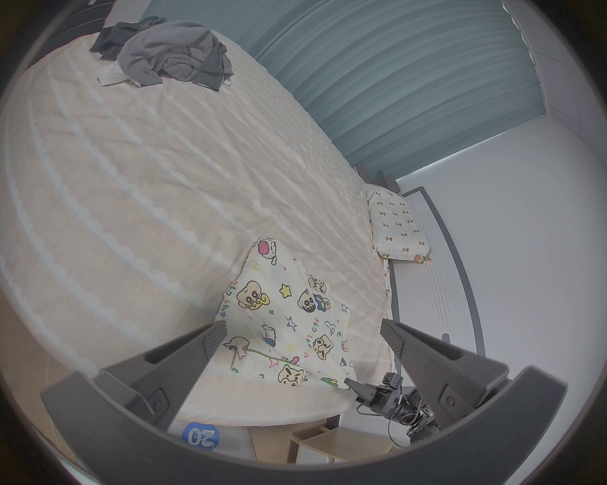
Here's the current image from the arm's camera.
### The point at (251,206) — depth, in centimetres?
33.7

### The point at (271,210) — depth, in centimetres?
37.8

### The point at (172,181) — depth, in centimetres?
22.1

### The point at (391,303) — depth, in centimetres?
86.4

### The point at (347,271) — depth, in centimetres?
55.7

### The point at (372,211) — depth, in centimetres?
102.6

